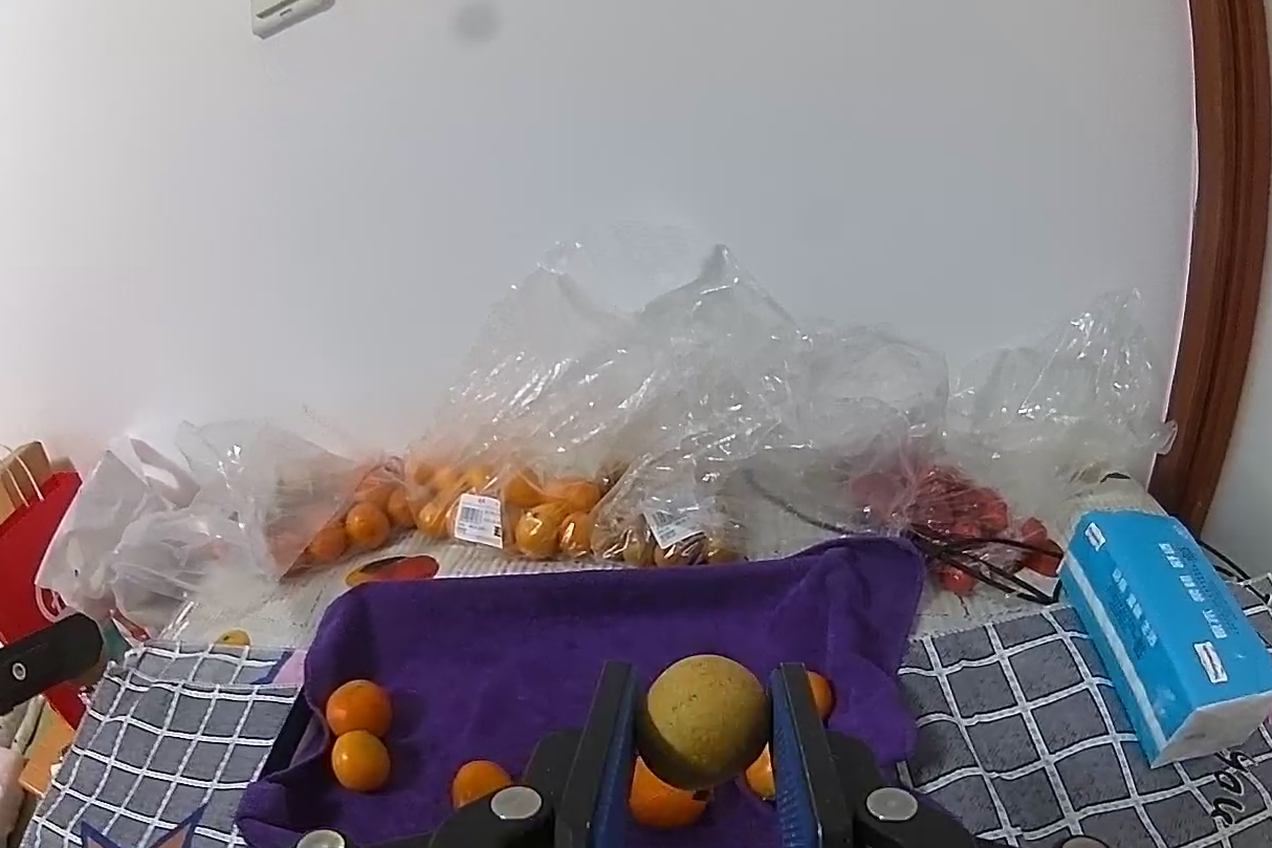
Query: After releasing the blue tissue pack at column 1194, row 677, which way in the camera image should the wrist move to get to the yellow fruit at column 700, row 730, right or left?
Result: left
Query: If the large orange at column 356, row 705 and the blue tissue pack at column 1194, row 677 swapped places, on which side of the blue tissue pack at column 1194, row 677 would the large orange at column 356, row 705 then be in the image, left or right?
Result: right
